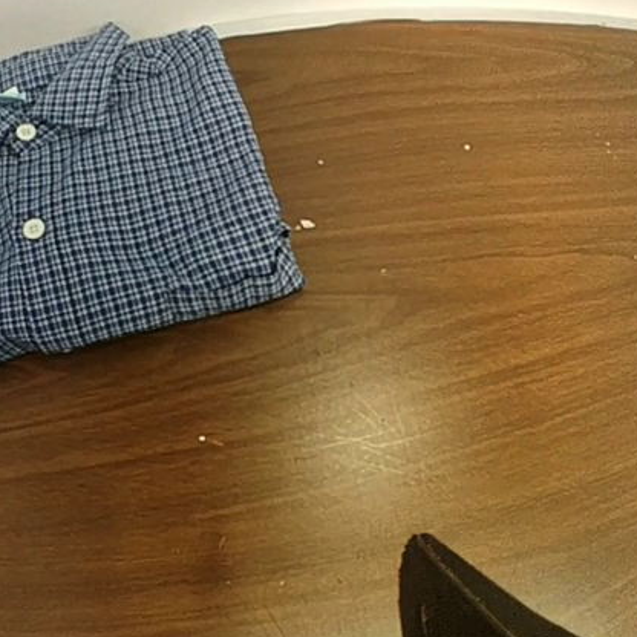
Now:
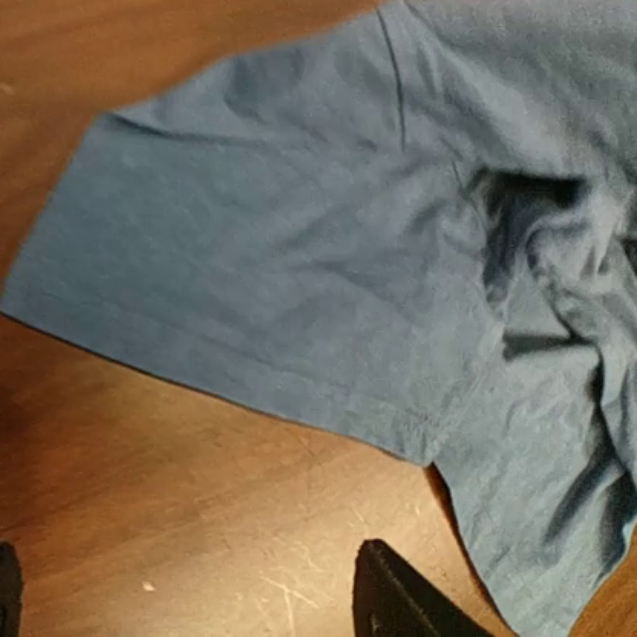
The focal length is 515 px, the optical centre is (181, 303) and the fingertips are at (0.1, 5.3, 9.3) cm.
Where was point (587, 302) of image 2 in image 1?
out of view
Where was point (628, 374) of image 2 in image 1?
out of view
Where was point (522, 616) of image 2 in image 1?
out of view
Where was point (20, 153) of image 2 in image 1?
[395, 321]
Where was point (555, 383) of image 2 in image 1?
out of view
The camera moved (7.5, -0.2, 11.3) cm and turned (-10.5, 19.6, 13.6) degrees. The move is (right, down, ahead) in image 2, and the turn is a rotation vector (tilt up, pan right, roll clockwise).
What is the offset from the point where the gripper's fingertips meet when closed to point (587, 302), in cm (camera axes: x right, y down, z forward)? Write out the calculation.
Same point in image 1: out of view, so can't triangulate
Depth ≈ 20.7 cm
Right of the camera ≈ 20.7 cm
Down from the camera ≈ 0.0 cm
From the fingertips = (right, down, depth) − fingertips = (20.7, 0.0, 20.7) − (0.1, 5.3, 9.3) = (20.6, -5.3, 11.4) cm
Would the fingertips close on that exact spot? no
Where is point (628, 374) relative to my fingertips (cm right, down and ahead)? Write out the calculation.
Same point in image 1: out of view, so can't triangulate
Depth ≈ 20.6 cm
Right of the camera ≈ 24.4 cm
Down from the camera ≈ 3.9 cm
From the fingertips = (right, down, depth) − fingertips = (24.4, 3.9, 20.6) − (0.1, 5.3, 9.3) = (24.3, -1.4, 11.3) cm
Would the fingertips close on that exact spot? no
